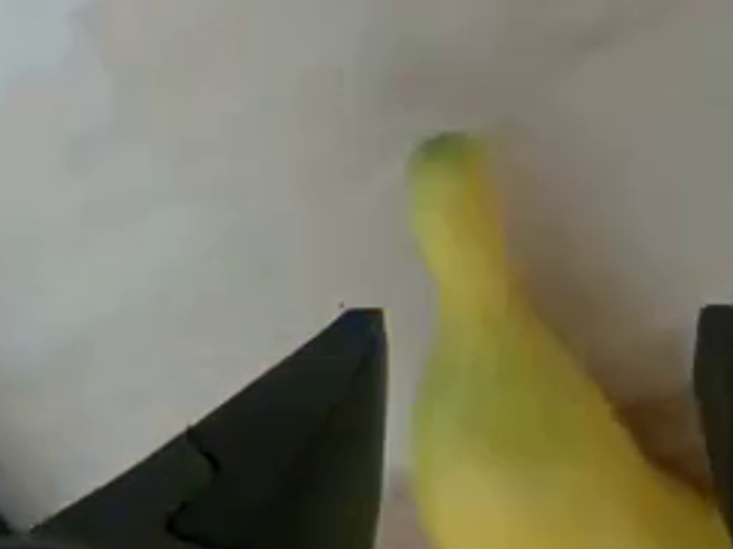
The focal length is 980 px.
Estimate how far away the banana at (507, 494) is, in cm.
14.1
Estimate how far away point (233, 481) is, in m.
0.07
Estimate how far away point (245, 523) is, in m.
0.06
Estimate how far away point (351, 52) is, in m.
0.15
